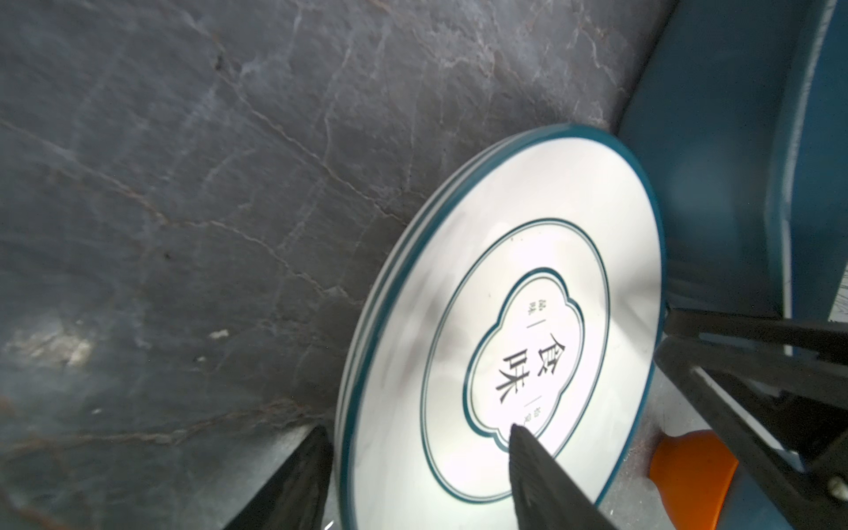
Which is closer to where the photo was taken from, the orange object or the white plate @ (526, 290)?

Going with the white plate.

